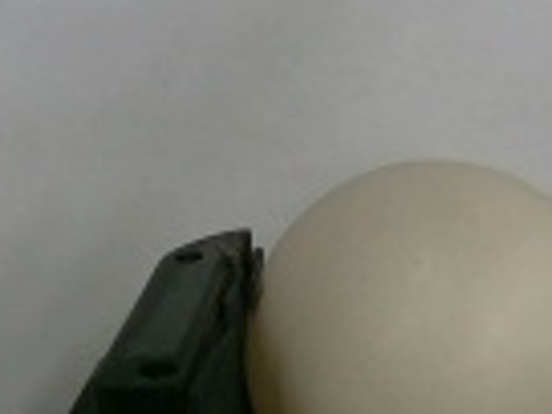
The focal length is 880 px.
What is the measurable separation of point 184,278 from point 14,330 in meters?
0.070

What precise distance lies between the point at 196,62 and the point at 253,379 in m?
0.091

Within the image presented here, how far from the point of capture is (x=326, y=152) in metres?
0.156

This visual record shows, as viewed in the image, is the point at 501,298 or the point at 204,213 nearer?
the point at 501,298

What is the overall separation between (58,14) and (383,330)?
0.376 feet

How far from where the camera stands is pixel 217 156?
0.155m

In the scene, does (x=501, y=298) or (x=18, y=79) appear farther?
(x=18, y=79)

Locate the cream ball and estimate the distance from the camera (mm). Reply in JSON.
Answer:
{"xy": [440, 342], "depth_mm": 69}

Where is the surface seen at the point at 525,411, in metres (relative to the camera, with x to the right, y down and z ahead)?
(0.020, 0.017, 0.069)

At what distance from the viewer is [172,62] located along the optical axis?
0.529ft

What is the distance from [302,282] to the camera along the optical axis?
76 millimetres

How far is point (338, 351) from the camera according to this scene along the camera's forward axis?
71 millimetres

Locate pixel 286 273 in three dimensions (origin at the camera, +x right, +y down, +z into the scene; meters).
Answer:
(0.001, 0.006, 0.078)

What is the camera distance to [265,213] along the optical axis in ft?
0.498

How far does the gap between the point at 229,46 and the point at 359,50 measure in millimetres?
23

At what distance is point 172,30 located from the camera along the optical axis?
0.536 feet

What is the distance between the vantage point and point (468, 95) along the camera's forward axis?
0.159 m
